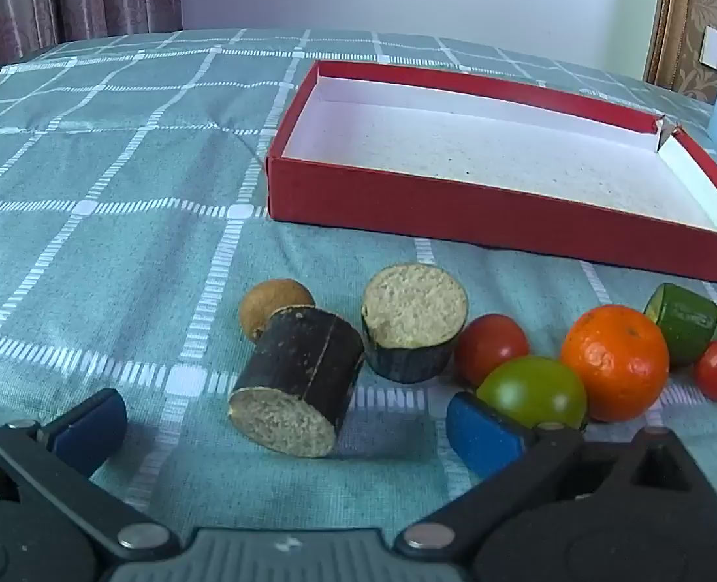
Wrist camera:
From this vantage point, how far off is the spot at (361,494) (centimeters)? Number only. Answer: 13.0
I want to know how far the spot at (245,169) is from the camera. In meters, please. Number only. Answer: 0.270
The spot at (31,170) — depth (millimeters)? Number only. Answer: 259
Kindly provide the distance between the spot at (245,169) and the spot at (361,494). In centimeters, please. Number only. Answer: 20.1
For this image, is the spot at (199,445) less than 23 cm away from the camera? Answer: yep
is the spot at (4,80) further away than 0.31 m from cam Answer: yep
